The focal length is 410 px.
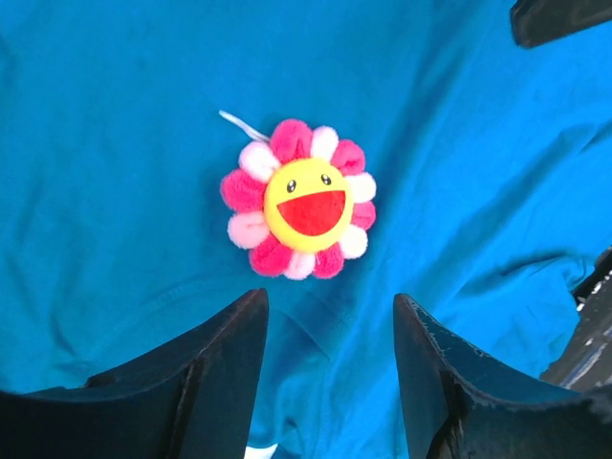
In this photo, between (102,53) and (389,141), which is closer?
(102,53)

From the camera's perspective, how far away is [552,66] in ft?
0.710

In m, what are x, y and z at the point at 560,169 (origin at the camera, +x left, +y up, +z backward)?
(-0.160, 0.038, -0.243)

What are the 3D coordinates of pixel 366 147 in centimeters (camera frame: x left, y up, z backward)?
(-2.9, 3.9, -19.5)

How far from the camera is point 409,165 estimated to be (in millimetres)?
206

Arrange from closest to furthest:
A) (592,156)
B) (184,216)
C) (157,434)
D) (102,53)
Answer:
(157,434)
(102,53)
(184,216)
(592,156)

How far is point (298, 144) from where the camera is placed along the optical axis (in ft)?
0.571

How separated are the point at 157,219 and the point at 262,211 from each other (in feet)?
0.139

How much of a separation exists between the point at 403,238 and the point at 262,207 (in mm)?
88

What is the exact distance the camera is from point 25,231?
6.33 inches

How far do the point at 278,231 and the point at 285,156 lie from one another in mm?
31

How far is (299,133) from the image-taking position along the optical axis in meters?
0.172

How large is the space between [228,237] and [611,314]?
332 millimetres

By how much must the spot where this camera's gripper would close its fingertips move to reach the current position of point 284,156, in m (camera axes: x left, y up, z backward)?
(0.017, 0.055, -0.024)

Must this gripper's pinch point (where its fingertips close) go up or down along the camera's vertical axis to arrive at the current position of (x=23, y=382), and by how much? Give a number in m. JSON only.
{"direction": "down", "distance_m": 0.037}

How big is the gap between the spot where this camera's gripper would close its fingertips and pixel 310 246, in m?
0.035

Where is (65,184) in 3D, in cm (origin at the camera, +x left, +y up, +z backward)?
(8.7, 1.7, -16.0)

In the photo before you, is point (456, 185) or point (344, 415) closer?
point (456, 185)

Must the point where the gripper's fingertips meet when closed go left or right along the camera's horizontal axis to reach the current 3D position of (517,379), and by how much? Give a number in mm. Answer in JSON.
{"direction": "right", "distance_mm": 29}

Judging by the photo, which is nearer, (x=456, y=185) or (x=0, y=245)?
(x=0, y=245)

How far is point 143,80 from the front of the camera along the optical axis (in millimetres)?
157

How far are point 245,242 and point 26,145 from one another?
3.21 inches

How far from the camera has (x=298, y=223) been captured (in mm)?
174

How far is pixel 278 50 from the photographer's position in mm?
168

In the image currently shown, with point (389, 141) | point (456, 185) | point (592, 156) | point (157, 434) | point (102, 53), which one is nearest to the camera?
point (157, 434)

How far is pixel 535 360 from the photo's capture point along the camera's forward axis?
0.955ft

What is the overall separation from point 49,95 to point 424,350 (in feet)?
0.482
